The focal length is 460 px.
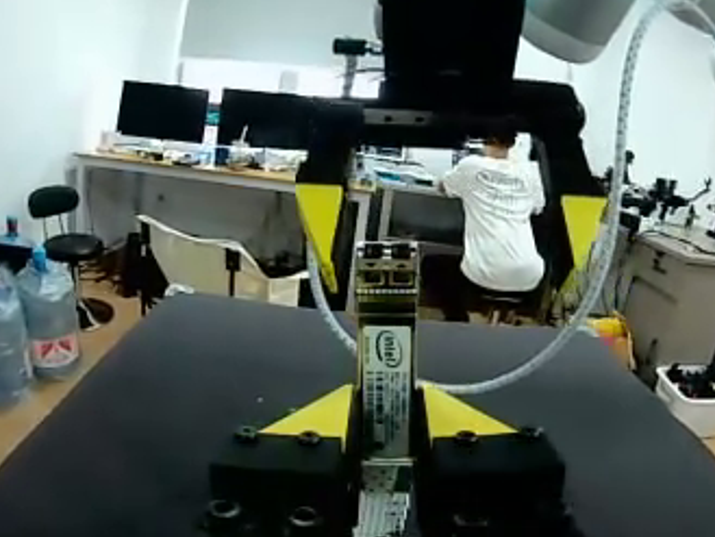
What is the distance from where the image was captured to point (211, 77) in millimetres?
2801

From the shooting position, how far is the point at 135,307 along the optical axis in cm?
223.9

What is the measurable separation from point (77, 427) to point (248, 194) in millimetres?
2686

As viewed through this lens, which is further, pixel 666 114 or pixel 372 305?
pixel 666 114

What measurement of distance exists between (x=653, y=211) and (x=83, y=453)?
2.283 meters

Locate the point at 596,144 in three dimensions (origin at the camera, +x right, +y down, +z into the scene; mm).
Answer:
(1623, -814, 2723)

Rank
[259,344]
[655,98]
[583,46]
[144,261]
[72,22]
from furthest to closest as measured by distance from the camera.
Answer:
1. [655,98]
2. [72,22]
3. [144,261]
4. [259,344]
5. [583,46]

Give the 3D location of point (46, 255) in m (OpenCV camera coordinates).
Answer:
(-1.413, -0.017, 1.735)

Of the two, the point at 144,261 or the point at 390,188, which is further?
the point at 390,188

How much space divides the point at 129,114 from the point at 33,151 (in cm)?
76.9

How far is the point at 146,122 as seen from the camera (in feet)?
8.384

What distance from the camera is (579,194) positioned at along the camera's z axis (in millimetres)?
172

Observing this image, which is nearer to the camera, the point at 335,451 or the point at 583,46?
the point at 335,451

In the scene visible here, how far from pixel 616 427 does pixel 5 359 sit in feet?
5.485

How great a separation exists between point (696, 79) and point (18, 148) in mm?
4369

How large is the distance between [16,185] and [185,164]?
0.980 m

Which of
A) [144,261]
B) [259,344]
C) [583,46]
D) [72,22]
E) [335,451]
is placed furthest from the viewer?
[72,22]

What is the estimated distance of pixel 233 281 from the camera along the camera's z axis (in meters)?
1.361

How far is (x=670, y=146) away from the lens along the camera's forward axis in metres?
2.657

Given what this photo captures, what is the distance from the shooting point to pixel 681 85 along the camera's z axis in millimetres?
2530

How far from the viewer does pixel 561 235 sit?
0.167 meters

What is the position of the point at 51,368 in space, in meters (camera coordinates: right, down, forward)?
(-1.169, 0.413, 1.438)

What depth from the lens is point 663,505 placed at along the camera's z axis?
314 mm
